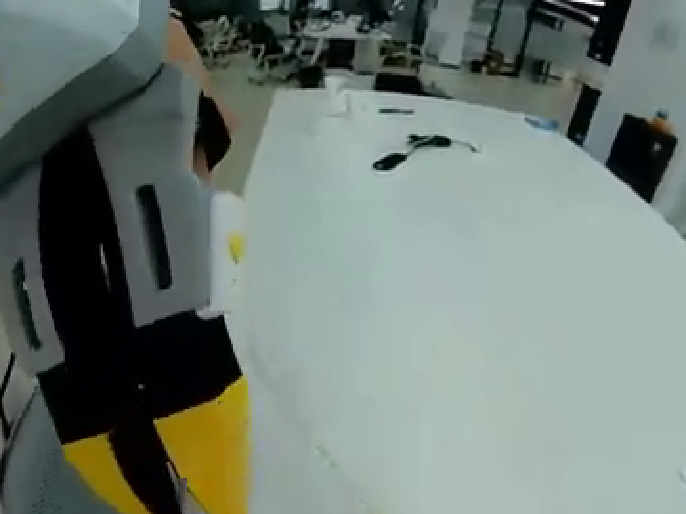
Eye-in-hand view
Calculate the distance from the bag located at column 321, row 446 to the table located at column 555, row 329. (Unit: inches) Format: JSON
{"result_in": 15.1}

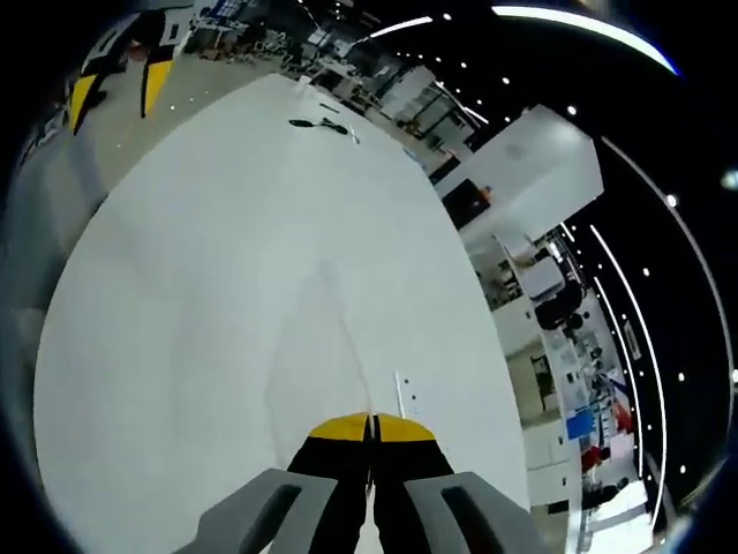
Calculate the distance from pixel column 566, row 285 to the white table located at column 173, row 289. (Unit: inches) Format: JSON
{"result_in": 130.0}

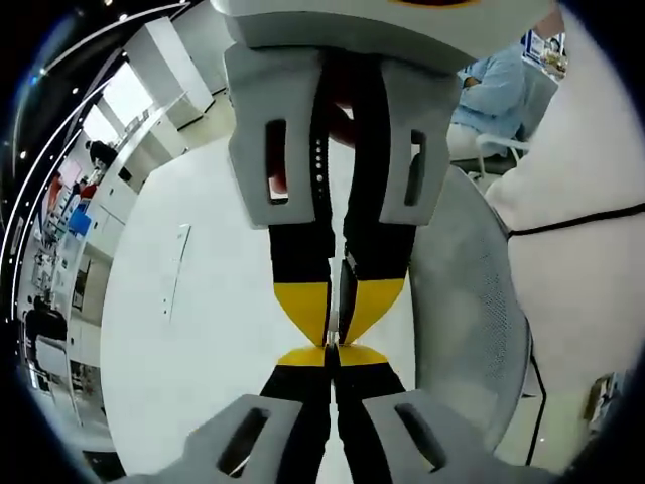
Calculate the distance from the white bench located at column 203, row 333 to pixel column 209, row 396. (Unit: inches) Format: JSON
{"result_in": 6.1}

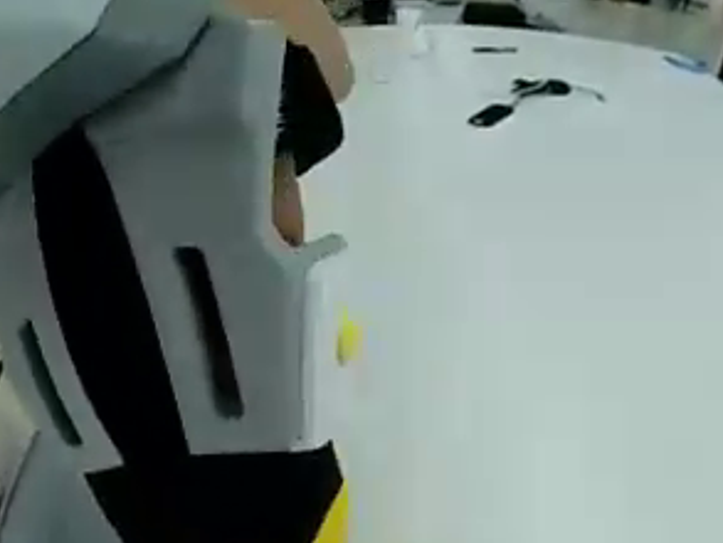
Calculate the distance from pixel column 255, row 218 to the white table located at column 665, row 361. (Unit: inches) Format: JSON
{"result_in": 19.9}

